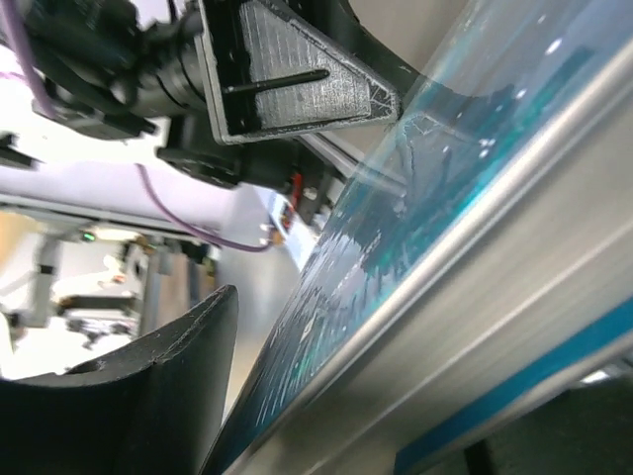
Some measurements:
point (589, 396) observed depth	4 centimeters
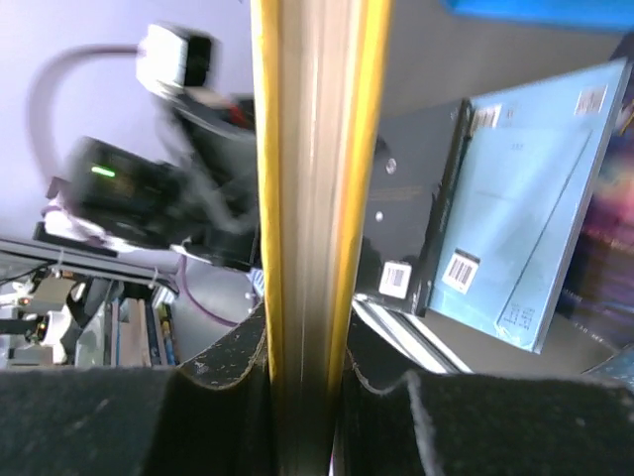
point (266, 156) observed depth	6 centimeters
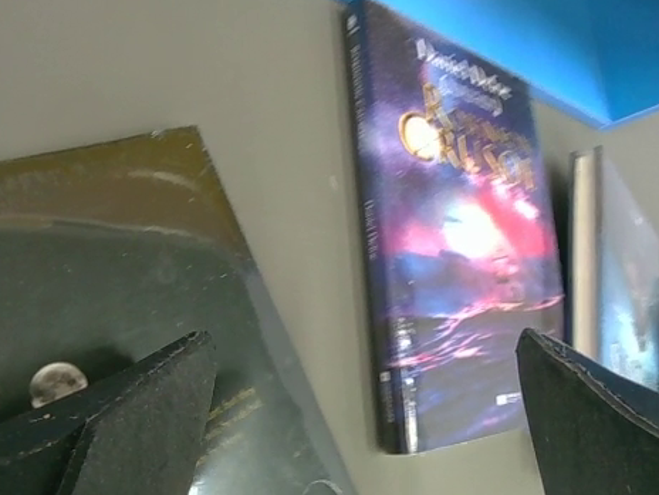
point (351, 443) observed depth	23 centimeters
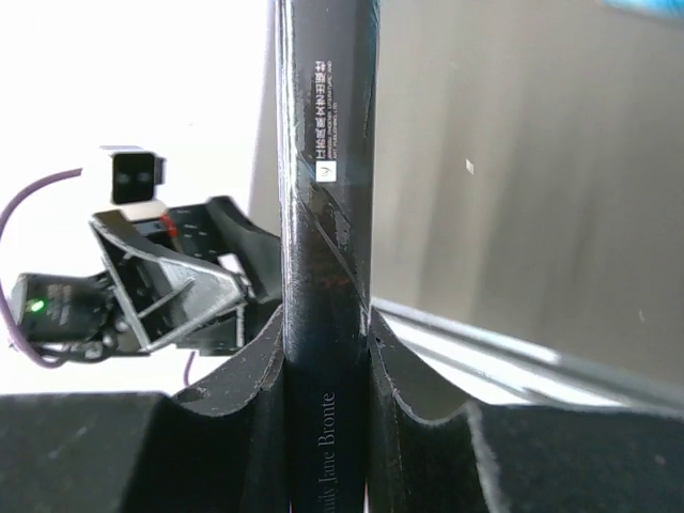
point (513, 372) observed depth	27 centimeters
